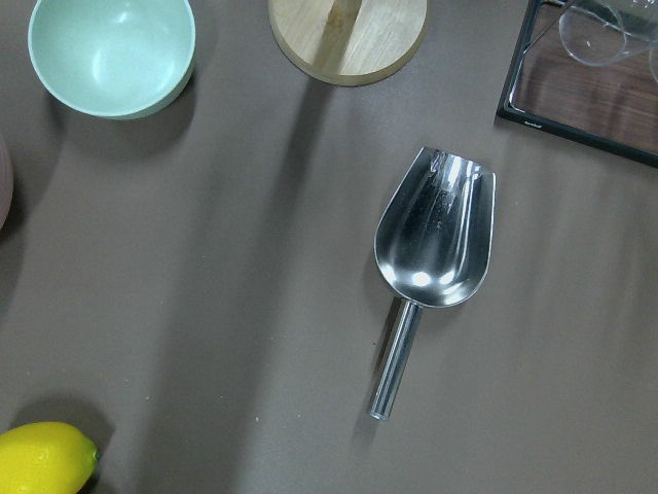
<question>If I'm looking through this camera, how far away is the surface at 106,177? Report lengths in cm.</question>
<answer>Approx. 42.8 centimeters</answer>
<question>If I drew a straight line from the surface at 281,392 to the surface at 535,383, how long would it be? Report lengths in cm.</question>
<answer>Approx. 22.5 centimeters</answer>
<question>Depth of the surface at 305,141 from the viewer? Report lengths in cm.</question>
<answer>Approx. 43.5 centimeters</answer>
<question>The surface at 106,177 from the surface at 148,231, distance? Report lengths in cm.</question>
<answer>Approx. 6.2 centimeters</answer>
